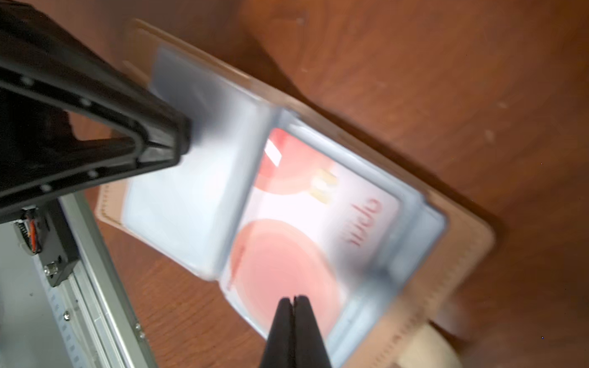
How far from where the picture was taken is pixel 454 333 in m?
0.104

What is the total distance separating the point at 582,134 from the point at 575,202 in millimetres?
17

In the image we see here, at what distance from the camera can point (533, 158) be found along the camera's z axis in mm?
81

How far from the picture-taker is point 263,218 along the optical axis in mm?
124

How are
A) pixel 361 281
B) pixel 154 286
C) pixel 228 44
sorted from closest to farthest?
pixel 361 281, pixel 228 44, pixel 154 286

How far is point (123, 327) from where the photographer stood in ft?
0.860

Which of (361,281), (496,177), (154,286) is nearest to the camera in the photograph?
(496,177)

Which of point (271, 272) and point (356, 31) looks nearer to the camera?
point (356, 31)

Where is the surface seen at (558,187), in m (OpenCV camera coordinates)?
(0.074, 0.000, 0.079)

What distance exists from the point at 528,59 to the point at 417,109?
0.102 feet

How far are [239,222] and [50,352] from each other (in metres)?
0.400

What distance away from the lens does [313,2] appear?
0.104 meters

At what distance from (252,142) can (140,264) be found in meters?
0.157

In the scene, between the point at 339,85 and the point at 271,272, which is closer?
the point at 339,85

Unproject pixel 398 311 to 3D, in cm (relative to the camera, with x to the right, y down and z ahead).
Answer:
(3.8, 4.3, 10.8)

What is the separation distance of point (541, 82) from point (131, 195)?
0.562 feet

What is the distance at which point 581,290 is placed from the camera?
0.083m

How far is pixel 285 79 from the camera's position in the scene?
118mm

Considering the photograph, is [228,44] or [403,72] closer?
[403,72]

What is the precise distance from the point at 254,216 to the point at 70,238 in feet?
0.817

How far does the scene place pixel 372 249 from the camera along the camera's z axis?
0.104 metres

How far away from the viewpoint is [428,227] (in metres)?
0.093

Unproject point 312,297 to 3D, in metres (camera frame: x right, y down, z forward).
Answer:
(0.007, 0.043, 0.122)
